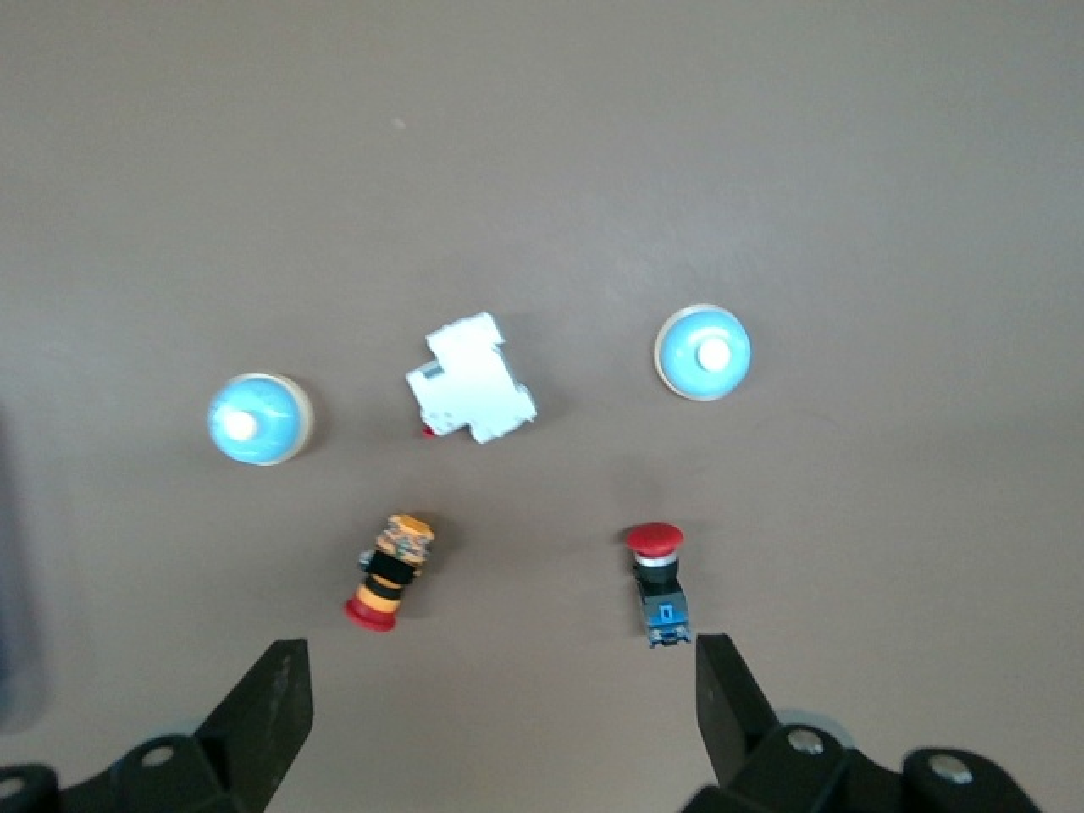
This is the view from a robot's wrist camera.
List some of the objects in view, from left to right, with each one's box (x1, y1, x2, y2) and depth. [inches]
blue round knob: [207, 373, 313, 466], 16.7 in
orange black toy: [344, 515, 434, 632], 17.6 in
blue round knob: [654, 305, 752, 401], 16.7 in

